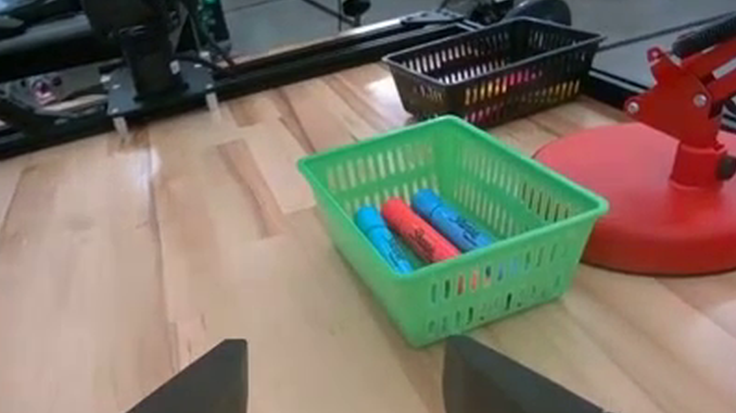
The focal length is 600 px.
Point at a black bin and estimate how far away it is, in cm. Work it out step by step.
Pixel: (486, 76)
Edges: (404, 101), (597, 44)
Size in pixels = √((597 − 404)² + (101 − 44)²) = 201 px
Actual size ≈ 16.5 cm
Depth = focal length × actual size / size in pixels = 600 × 16.5 / 201 = 49.3 cm
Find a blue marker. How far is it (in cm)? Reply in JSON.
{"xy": [460, 230], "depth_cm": 35.6}
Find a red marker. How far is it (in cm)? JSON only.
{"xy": [423, 239], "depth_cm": 35.5}
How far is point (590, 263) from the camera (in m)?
0.34
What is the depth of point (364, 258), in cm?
31.0
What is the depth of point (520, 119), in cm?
51.1
